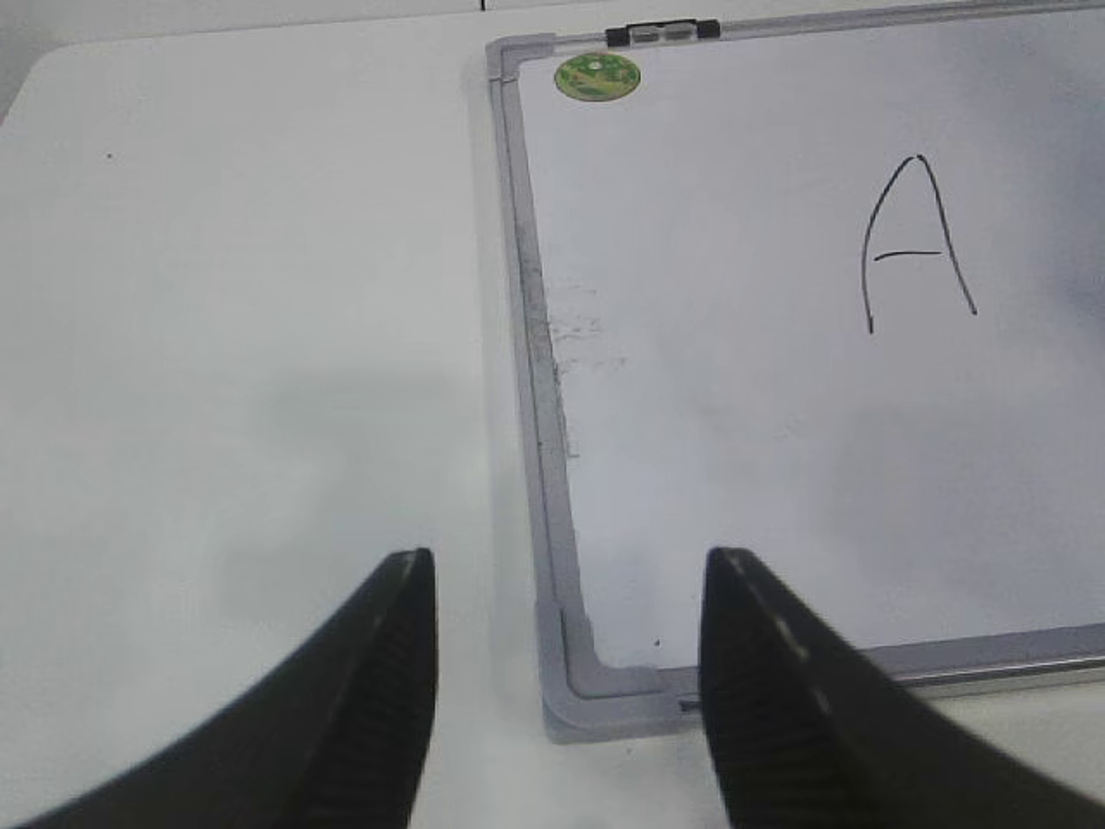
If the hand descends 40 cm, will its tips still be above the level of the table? no
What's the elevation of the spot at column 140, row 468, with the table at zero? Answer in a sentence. Its height is 0.0 cm.
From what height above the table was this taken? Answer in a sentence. The camera is at 31.1 cm.
